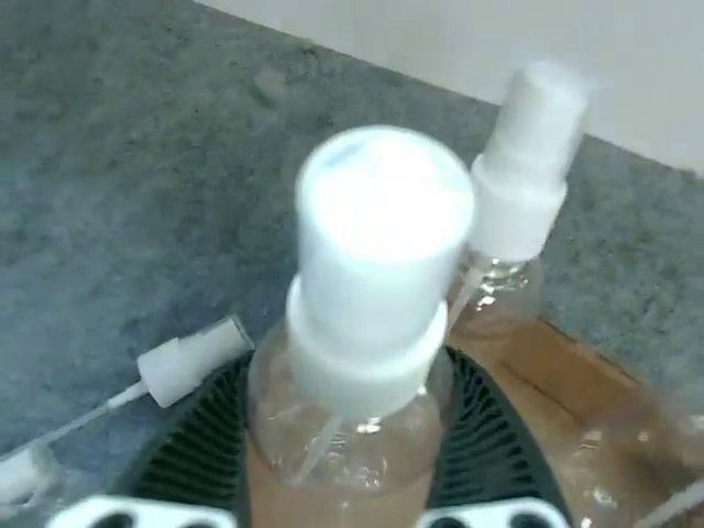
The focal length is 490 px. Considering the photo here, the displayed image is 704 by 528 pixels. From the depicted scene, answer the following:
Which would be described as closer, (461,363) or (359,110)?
(461,363)

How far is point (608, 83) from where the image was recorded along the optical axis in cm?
25.2

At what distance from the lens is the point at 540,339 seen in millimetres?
184

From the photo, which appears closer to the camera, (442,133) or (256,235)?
(256,235)

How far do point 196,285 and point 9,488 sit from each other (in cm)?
9.9

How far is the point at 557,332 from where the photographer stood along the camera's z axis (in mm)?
179

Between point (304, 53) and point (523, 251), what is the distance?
24.0 centimetres

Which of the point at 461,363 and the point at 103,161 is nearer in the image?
the point at 461,363

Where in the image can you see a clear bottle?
[352, 418]

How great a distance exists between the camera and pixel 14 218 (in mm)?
239

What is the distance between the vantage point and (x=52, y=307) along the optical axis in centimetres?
21.7

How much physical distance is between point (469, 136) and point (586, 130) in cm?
6.6

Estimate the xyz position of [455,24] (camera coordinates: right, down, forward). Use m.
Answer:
(0.048, -0.127, 0.263)

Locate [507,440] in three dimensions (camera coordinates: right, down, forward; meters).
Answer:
(0.027, 0.033, 0.093)

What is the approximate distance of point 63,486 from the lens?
0.600 feet

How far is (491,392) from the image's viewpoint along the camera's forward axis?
0.341 ft

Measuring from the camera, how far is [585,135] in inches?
10.94

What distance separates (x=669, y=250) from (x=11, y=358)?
301mm
